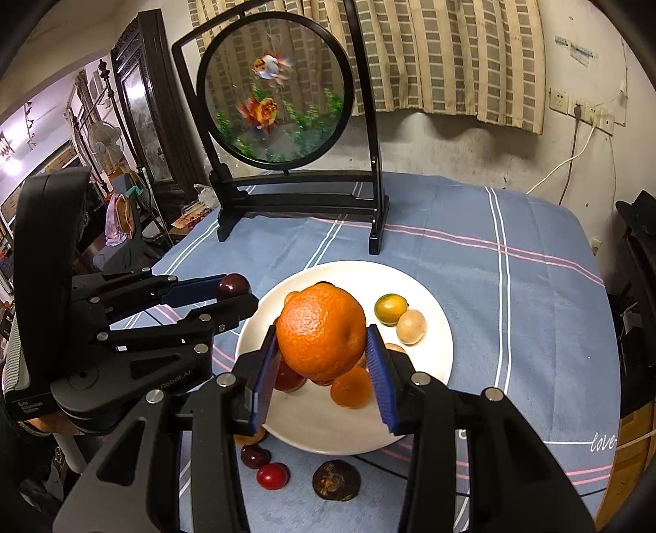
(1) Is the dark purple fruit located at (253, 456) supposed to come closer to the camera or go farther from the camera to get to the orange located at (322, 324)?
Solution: closer
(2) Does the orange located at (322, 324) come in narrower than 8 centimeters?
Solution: yes
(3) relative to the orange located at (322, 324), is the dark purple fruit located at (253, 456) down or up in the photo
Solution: down
